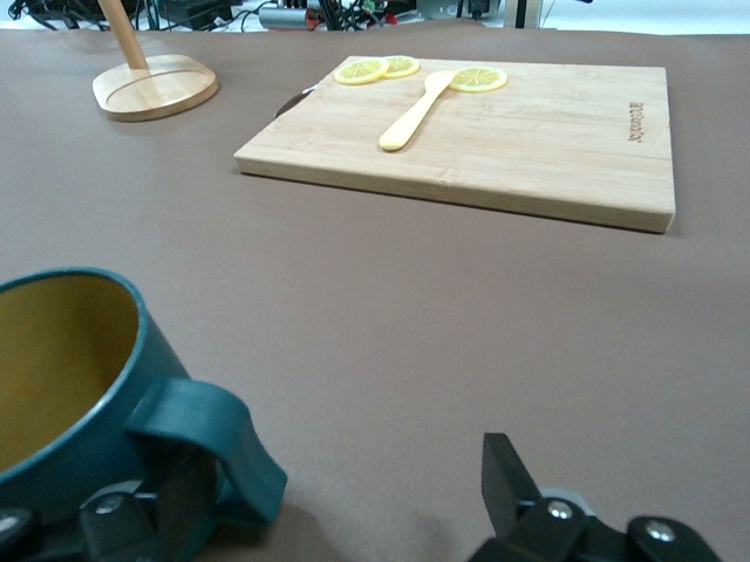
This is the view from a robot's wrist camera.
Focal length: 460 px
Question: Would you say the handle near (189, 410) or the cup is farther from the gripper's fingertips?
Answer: the cup

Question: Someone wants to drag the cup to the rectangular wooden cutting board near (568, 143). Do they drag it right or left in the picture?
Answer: right

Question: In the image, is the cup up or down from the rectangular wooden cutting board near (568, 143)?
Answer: down

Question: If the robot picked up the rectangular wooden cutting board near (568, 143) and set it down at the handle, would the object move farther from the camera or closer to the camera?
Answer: closer

